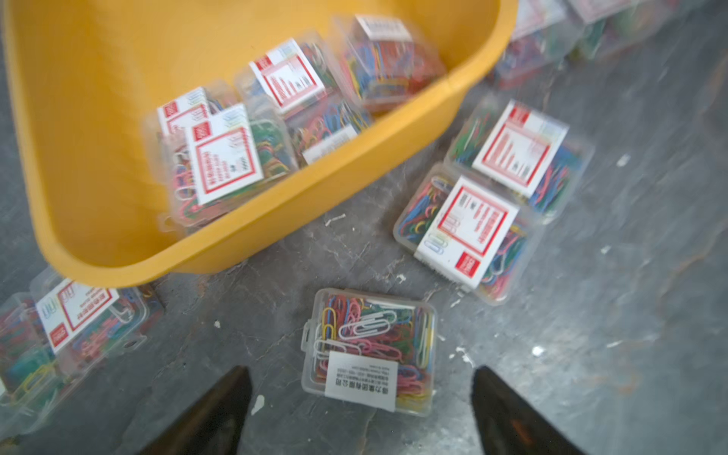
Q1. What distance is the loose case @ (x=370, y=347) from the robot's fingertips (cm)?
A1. 3.9

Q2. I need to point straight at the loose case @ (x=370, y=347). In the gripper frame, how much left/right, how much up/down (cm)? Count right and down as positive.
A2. (0.4, 2.3)

